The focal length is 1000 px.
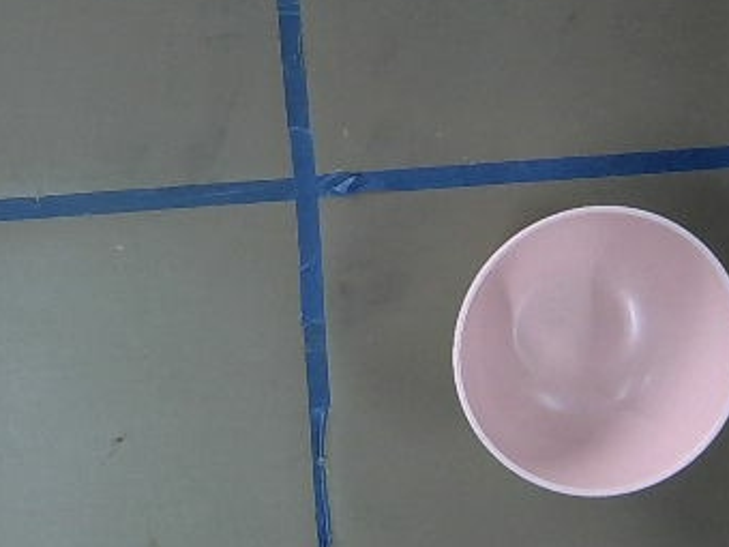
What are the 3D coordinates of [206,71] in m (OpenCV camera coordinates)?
(-0.068, -0.087, 0.429)

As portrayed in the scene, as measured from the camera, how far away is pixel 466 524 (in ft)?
1.521

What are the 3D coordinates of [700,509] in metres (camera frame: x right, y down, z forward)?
(0.157, 0.110, 0.466)

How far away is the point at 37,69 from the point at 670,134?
0.909 ft

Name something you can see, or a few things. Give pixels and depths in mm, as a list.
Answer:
- bowl [601, 352]: 446 mm

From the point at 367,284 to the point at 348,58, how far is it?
0.326 feet

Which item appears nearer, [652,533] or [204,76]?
[204,76]

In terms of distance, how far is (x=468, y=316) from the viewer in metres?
0.406

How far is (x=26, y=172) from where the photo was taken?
0.433 metres

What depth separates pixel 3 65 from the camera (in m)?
0.426

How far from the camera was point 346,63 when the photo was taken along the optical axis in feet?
1.413

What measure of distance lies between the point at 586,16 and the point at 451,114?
7.2 centimetres

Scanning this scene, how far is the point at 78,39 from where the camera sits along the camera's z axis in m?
0.426

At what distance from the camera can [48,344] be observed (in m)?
0.444

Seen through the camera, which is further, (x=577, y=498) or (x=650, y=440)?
(x=577, y=498)

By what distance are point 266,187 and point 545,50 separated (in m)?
0.136

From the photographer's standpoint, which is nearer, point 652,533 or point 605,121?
point 605,121

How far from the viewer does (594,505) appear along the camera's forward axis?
0.465 meters
